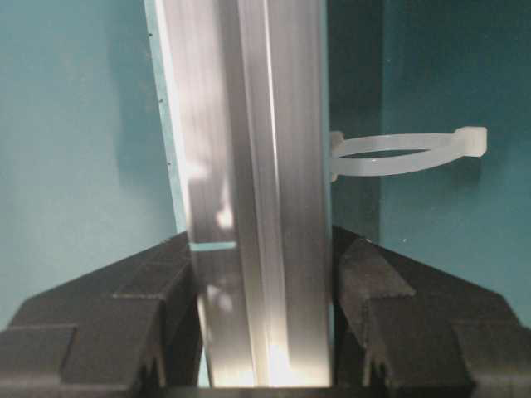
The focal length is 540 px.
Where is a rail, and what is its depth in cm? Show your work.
Position in the image: (248, 123)
Opposite edges: (183, 195), (329, 191)
Size in pixels = √((329 − 183)² + (195 − 191)²) = 146 px
Real size ≈ 3.0 cm
Distance = focal length × real size / size in pixels = 540 × 3.0 / 146 = 11.1 cm
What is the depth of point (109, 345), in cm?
7.9
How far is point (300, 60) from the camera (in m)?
0.105
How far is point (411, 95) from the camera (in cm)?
16.0
